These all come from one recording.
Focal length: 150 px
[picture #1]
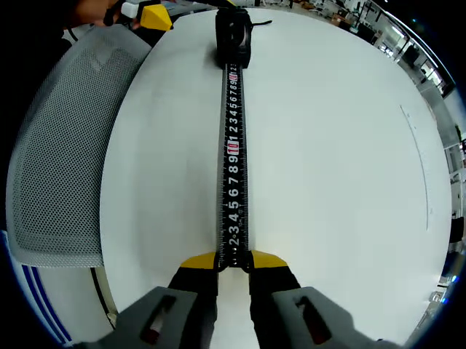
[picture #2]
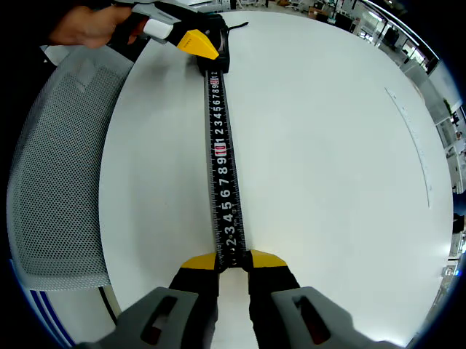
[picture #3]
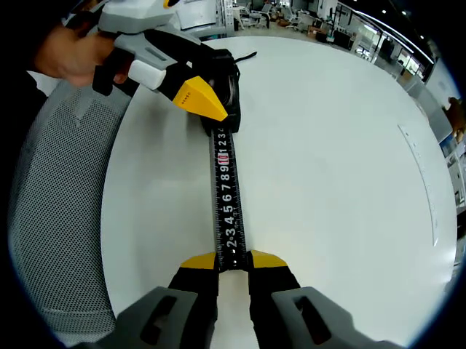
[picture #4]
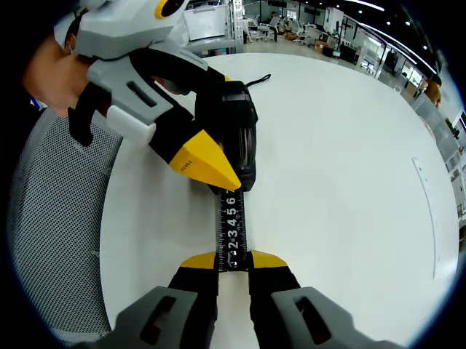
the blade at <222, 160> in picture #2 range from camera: 13 cm.
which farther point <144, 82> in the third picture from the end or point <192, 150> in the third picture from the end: Point <144, 82> in the third picture from the end.
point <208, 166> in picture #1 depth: 14 cm.
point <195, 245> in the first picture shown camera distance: 13 cm.
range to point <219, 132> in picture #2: 14 cm.
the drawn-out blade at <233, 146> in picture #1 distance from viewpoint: 13 cm.
